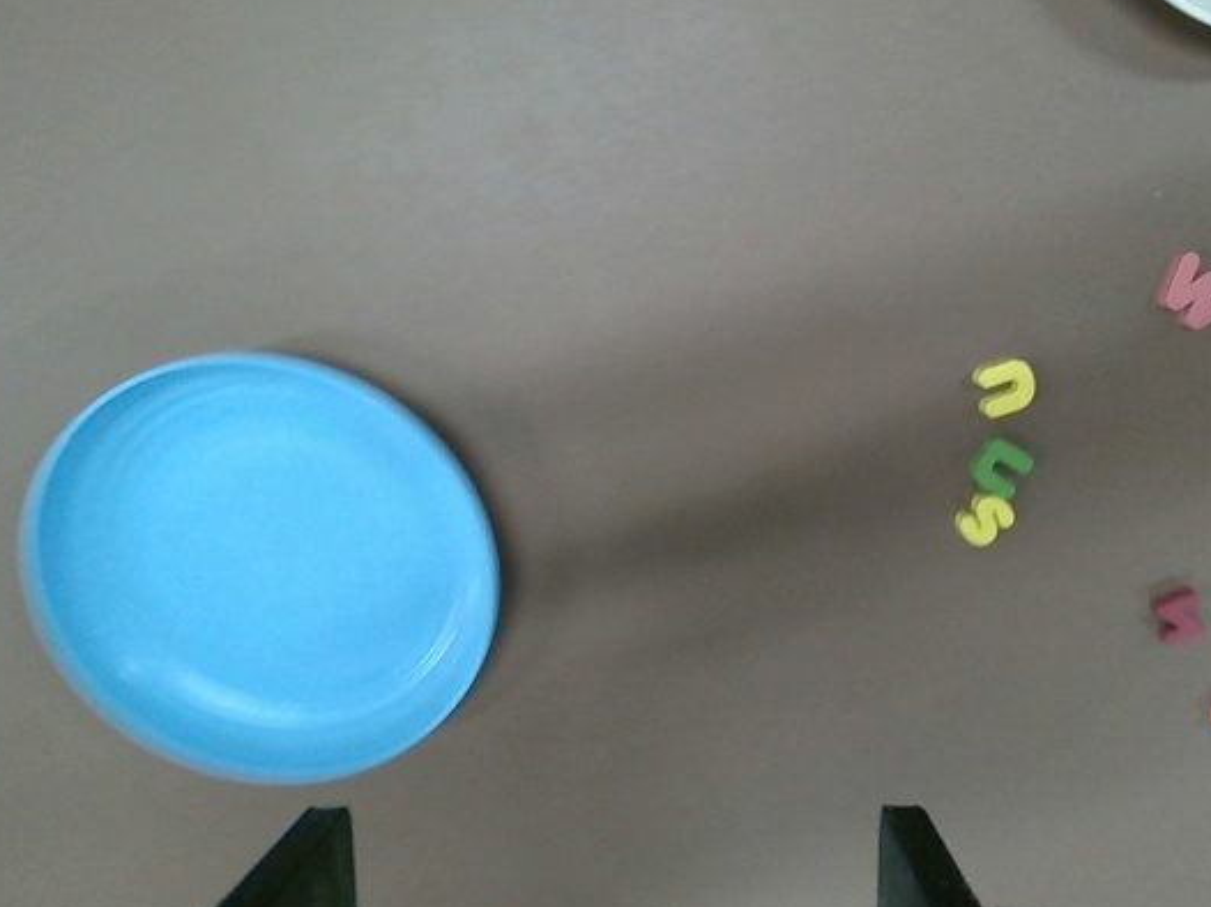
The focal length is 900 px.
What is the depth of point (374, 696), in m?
0.417
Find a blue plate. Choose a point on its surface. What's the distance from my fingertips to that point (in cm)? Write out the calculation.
Where the fingertips would meet: pixel (618, 826), depth ≈ 16.4 cm
Blue plate: pixel (261, 558), depth ≈ 40.1 cm
Ahead = object depth − fingertip depth = 40.1 − 16.4 = 23.7 cm
Right of the fingertips ≈ -17.6 cm
Down from the fingertips ≈ -3.1 cm
Total distance = √(ahead² + right² + down²) = √(23.7² + (-17.6)² + (-3.1)²) = 29.7 cm
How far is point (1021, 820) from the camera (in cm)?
47.4
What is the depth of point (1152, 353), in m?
0.408
